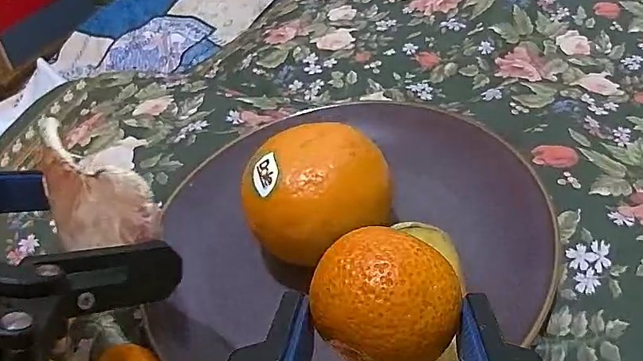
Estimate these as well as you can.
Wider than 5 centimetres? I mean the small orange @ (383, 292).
No
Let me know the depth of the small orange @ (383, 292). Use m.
0.11 metres
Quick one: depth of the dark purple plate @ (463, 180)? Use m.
0.24 metres
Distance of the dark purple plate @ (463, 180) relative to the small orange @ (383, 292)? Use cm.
15 centimetres
